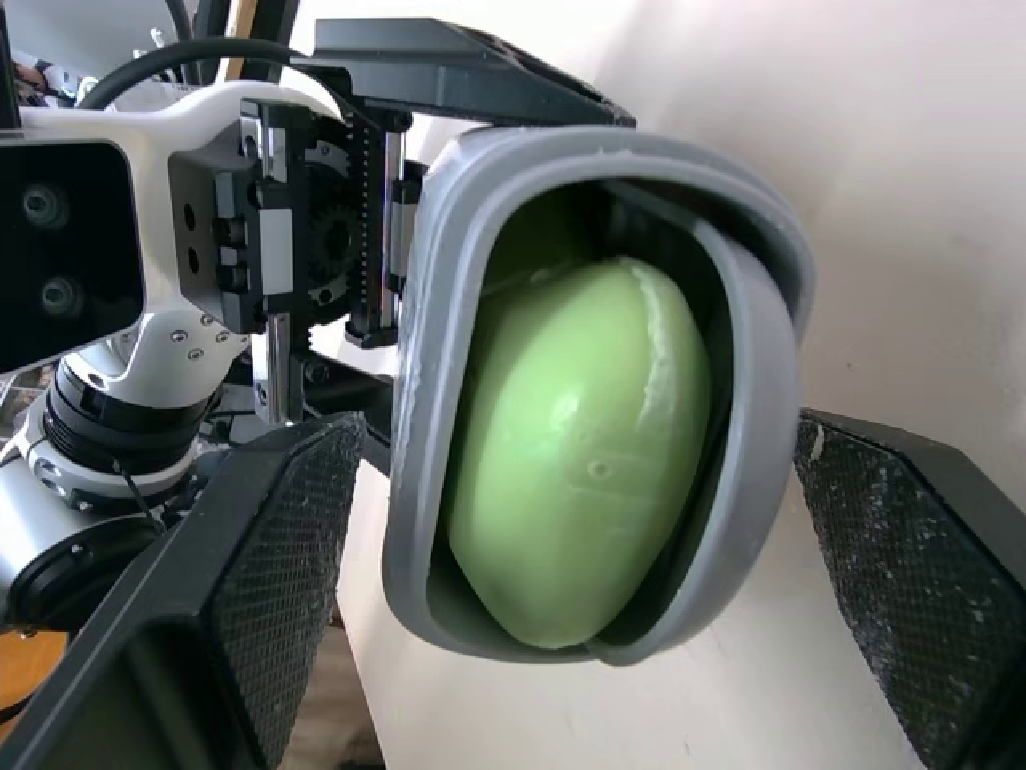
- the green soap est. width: 2.8 cm
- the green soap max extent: 4.7 cm
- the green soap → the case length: 2.2 cm
